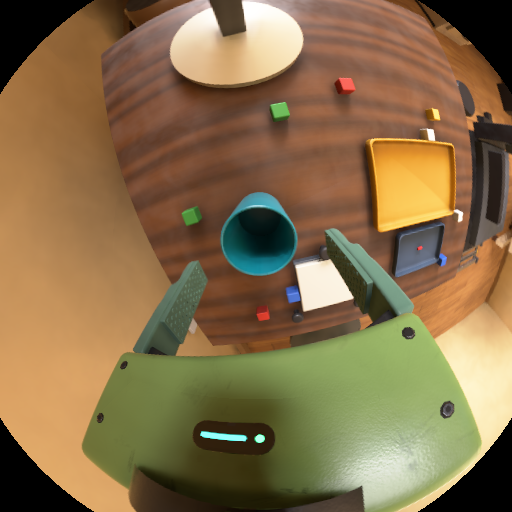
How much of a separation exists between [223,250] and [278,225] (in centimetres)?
10.7

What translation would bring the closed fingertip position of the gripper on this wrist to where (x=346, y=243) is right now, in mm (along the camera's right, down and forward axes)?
(52, -9, -40)

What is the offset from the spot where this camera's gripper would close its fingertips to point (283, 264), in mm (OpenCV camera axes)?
(21, 7, 23)

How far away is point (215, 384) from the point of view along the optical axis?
3.9cm

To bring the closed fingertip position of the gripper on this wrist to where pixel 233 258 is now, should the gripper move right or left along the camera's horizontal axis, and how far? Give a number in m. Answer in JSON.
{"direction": "left", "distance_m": 0.027}

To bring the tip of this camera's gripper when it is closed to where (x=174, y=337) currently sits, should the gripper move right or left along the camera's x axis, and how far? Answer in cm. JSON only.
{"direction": "left", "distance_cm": 5.4}

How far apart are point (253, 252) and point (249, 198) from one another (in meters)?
0.06

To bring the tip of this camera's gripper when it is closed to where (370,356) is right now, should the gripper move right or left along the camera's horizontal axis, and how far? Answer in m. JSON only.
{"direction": "right", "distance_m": 0.023}

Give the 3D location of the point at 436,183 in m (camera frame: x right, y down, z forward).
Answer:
(0.326, -0.131, 0.194)

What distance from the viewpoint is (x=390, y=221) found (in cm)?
23.7

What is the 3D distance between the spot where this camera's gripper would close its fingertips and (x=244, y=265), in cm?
3.9

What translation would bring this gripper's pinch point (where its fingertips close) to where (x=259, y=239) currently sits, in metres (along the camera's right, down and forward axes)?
(0.000, -0.023, 0.096)

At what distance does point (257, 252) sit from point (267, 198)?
6.3 centimetres

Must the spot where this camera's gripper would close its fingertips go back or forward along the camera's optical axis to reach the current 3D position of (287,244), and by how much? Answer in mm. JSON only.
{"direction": "forward", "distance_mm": 37}

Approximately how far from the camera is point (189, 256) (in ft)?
0.92

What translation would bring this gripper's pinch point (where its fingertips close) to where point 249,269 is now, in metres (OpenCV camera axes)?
(-0.011, 0.012, 0.032)

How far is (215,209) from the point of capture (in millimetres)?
245

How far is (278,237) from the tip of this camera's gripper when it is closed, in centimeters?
8.1

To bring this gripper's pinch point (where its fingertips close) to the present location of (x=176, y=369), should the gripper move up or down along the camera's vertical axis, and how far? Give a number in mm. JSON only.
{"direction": "down", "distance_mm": 34}

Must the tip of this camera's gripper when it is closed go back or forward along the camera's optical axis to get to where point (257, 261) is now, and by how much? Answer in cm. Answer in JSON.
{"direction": "forward", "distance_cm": 4.7}
